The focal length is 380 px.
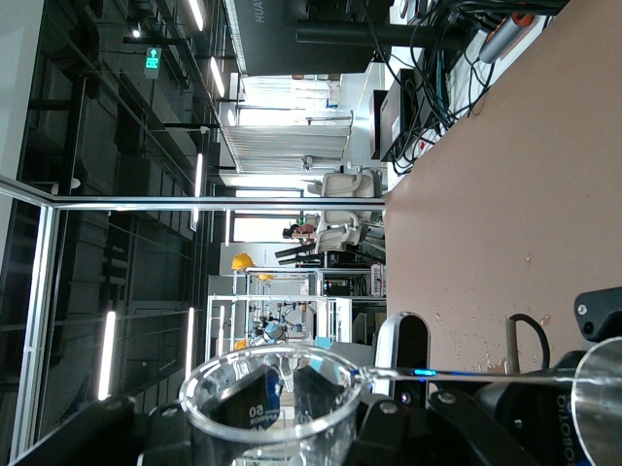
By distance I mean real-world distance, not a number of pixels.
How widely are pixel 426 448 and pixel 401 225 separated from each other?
41.27 inches

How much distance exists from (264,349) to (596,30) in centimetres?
48.8

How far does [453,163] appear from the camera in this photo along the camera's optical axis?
759mm

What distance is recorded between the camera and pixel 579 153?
420 mm

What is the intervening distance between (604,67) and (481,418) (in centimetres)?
45.1

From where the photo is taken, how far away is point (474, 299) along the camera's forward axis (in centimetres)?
66.1

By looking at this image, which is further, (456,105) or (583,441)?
(456,105)

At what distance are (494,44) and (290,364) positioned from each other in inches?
24.50

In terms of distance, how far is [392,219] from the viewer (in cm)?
122.9

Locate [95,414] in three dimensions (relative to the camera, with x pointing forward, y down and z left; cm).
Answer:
(9.5, 4.6, 5.6)

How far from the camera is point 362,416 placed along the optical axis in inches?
4.53

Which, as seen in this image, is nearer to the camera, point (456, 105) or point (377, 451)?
point (377, 451)

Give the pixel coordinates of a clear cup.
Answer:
[274, 409]

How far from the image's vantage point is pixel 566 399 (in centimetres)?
18.2

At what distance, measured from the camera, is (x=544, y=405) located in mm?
186

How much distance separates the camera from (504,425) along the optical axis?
0.602ft

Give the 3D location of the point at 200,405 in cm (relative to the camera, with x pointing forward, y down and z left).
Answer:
(11.4, 5.2, 3.4)
